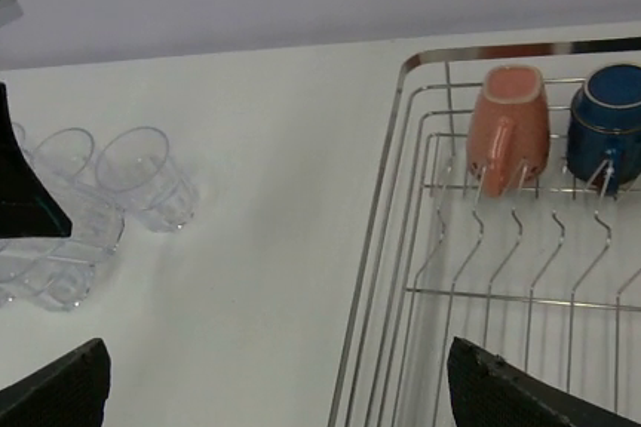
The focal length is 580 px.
Question: A vertical line starts at the photo's centre and slides sideways. To cross the salmon-orange mug at (508, 143) before reaching a side edge, which way should it slide, right or left?
Answer: right

Question: For the salmon-orange mug at (508, 143) to have a larger x coordinate than the dark blue mug at (619, 101), which way must the x-axis increase across the image: right or left?
Answer: left

Question: In standard image coordinates, is the x value of the dark blue mug at (619, 101) less than half the image width?
Answer: no

